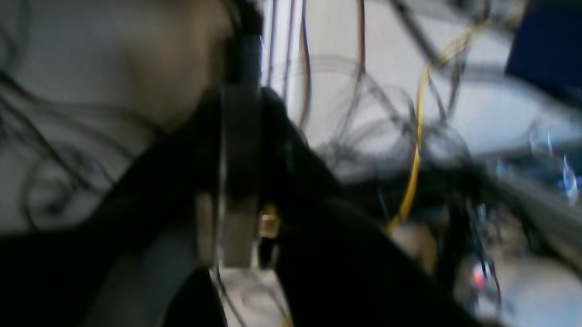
Guess how far the spot at pixel (x=403, y=199) is from the lens. Report lengths in centimeters.
Answer:
94.1 centimetres
Estimate how far from the lens the spot at pixel (x=109, y=52) is. Report lengths in centimeters.
Answer:
63.6 centimetres
Find how much deeper the spot at pixel (x=467, y=269) is than the spot at pixel (x=16, y=182) in this image. Report lengths in centimeters.
Answer:
36.3 centimetres
I want to know how far the spot at pixel (x=378, y=31) is from the camera. Report lengths in centimeters.
Answer:
83.0 centimetres
How do the spot at pixel (x=15, y=80) and the spot at pixel (x=414, y=199) compare, which is closer to the camera?
Answer:
the spot at pixel (x=15, y=80)
Calculate the distance from the spot at pixel (x=16, y=182) to the spot at pixel (x=109, y=52). Report lengths in centimeters.
Answer:
28.2 centimetres
